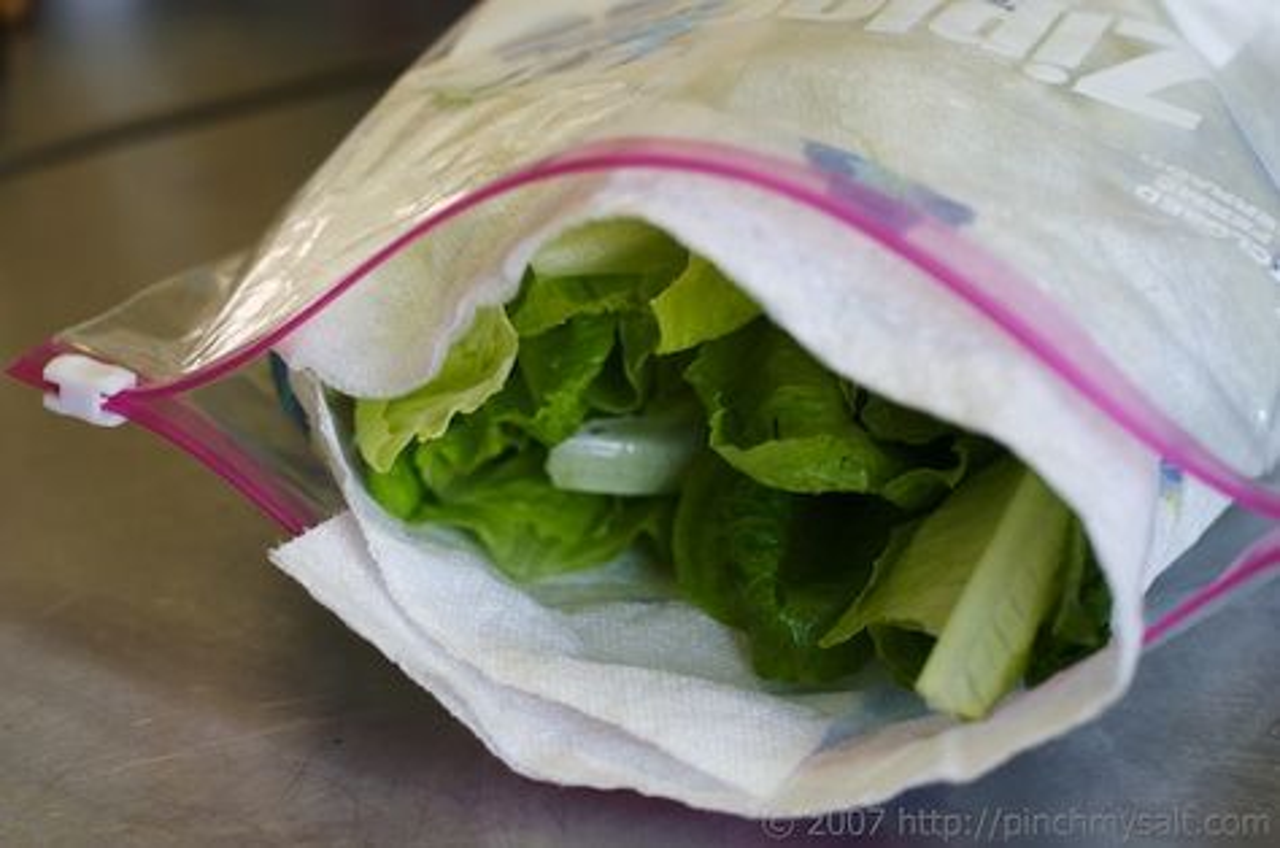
Find the depth of pixel (735, 717). I need it in inches. Tell me briefly. Answer: Pixel (735, 717) sits about 19.9 inches away.
Depth reading at the bunch of leafy greens @ (738, 476) (inches)? Tell me briefly. Answer: 21.4 inches or so.
The zipper slider tab @ (85, 387) — depth (inches)? Tell me briefly. Answer: It's roughly 20.9 inches from the lens.
Estimate how far the bunch of leafy greens @ (738, 476) lies from the zipper slider tab @ (85, 387) in the physical scene. I need it in inches. Tell me briefly. Answer: 5.2 inches
how far away is pixel (282, 679) from the camera in this shot
I need it in inches. Tell me briefly. Answer: 21.7 inches.
